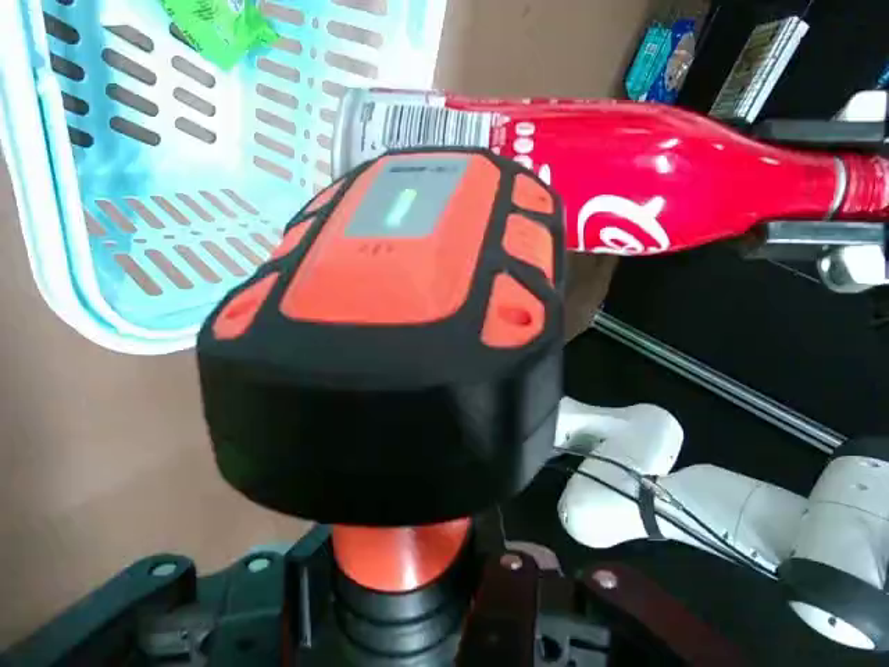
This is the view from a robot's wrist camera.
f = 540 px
<question>If a person described the green snack as being to the left of the barcode scanner here, did they get it right?</question>
<answer>Yes</answer>
<question>Which way should a wrist camera swing, left or right, to re-center its view from the barcode scanner to the green snack?</question>
<answer>Left</answer>
<question>Tapping the blue basket at pixel x=161, y=167 on its right edge sends it which way, away from the centre or toward the centre of the image?</question>
<answer>Away from the centre</answer>
<question>Would the green snack take up less of the picture if it were relocated to the barcode scanner's position?</question>
<answer>No</answer>
